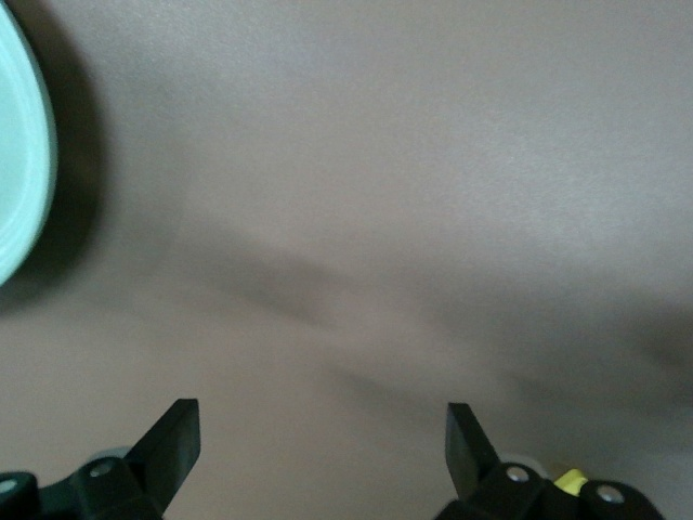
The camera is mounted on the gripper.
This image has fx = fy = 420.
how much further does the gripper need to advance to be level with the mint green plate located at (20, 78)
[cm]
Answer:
Around 2.3cm.
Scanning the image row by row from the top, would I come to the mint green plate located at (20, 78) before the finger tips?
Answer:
Yes.
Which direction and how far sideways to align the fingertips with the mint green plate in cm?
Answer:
Left: 12.8cm.
